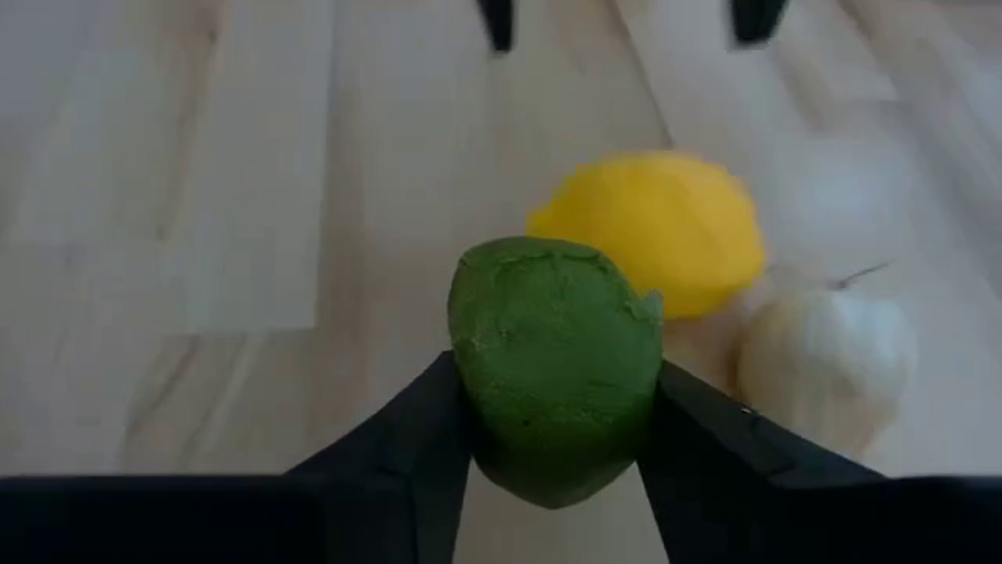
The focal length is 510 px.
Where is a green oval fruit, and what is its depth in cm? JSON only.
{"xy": [555, 329], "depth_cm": 8.8}
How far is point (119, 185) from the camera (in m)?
0.168
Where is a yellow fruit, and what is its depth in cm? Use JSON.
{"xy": [655, 206], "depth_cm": 13.5}
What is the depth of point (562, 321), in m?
0.089
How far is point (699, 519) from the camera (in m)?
0.074
